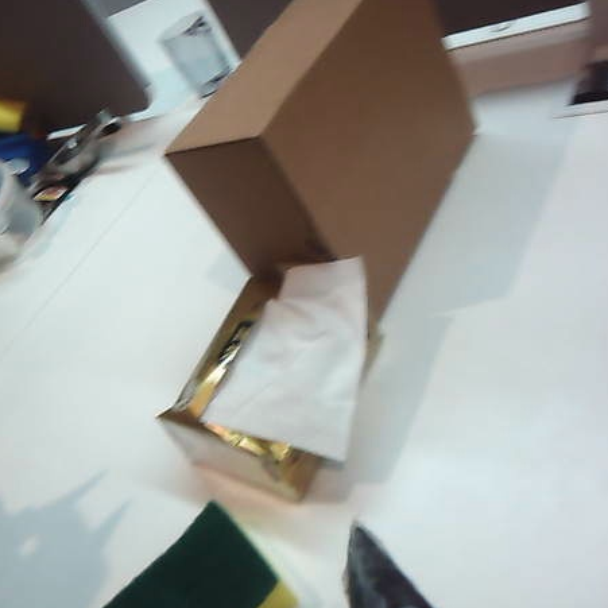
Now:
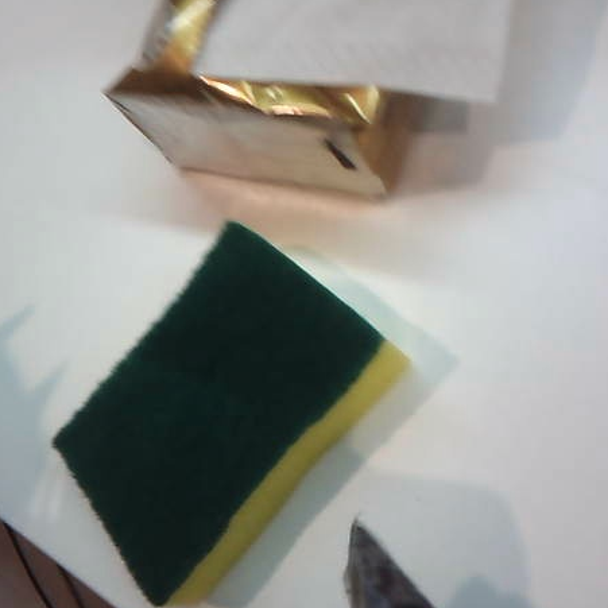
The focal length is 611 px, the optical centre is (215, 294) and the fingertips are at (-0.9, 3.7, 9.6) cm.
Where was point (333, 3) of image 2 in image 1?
[271, 397]
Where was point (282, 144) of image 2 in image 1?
[242, 463]
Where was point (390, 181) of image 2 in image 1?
[303, 492]
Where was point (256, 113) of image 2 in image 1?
[229, 445]
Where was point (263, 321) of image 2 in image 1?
[220, 561]
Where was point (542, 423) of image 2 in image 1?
out of view
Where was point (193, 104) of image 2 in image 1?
[198, 433]
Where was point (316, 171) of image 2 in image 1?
[261, 479]
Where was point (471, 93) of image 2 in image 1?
[332, 455]
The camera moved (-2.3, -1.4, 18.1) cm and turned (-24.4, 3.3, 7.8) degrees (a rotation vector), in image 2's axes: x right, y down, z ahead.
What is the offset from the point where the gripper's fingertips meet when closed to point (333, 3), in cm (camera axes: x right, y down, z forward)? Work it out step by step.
In image 1: (271, 397)
Lens distortion: small
Without the rotation = (271, 397) rotated by (24.4, -3.3, -7.8) degrees = (232, 127)
Disparity in y = 127 - 3 = 124 px
Pixels from centre = 127 - 294 = -167 px
Depth = (focal length * move down - pixels from centre * move ahead) / disparity = (611 * (-1.4) - (-167) * 18.1) / 124 = (-855.4 - (-3022.7)) / 124 = 2167.3 / 124 = 17.5 cm
Right of the camera = (x - centre x) * depth / focal length = (333 - 215) * 17.5 / 611 = 3.4 cm
Down from the camera = (y - centre y) * depth / focal length = (3 - 294) * 17.5 / 611 = -8.3 cm
From the fingertips = (right, down, depth) - fingertips = (3.4, -8.3, 17.5) - (-0.9, 3.7, 9.6) = (4.3, -12.0, 7.9) cm
Between the fingers? no
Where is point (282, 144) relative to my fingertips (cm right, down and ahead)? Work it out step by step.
In image 1: (242, 463)
Lens distortion: small
Without the rotation = (242, 463) rotated by (24.4, -3.3, -7.8) degrees = (211, 196)
Disparity in x = 211 - 282 = -71 px
Pixels from centre = 211 - 215 = -4 px
Depth = (focal length * move right - pixels from centre * move ahead) / disparity = (611 * (-2.3) - (-4) * 18.1) / (-71) = (-1405.3 - (-72.4)) / (-71) = -1332.9 / (-71) = 18.8 cm
Right of the camera = (x - centre x) * depth / focal length = (282 - 215) * 18.8 / 611 = 2.1 cm
Down from the camera = (y - centre y) * depth / focal length = (144 - 294) * 18.8 / 611 = -4.6 cm
From the fingertips = (right, down, depth) - fingertips = (2.1, -4.6, 18.8) - (-0.9, 3.7, 9.6) = (3.0, -8.3, 9.2) cm
Between the fingers? no
